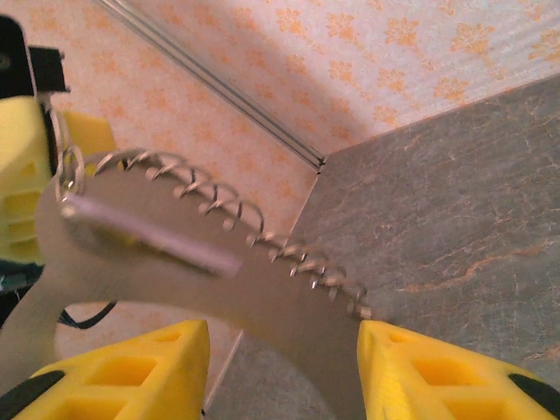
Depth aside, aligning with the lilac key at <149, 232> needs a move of 3.9 cm left and 2.4 cm up.
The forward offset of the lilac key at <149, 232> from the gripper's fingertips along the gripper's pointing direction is 1.6 cm.
